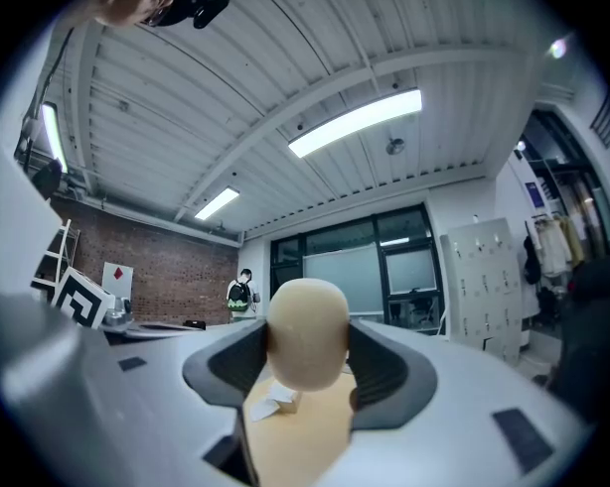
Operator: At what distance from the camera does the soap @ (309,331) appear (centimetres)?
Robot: Roughly 8.1 centimetres.
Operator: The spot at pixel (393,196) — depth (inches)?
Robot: Looks like 85.6 inches.
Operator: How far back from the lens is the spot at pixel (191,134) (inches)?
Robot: Close to 47.9 inches.
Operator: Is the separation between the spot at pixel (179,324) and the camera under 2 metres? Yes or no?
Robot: no
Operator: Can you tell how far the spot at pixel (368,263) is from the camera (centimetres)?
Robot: It's roughly 253.2 centimetres from the lens.
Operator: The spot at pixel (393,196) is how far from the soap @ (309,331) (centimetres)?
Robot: They're about 267.5 centimetres apart.
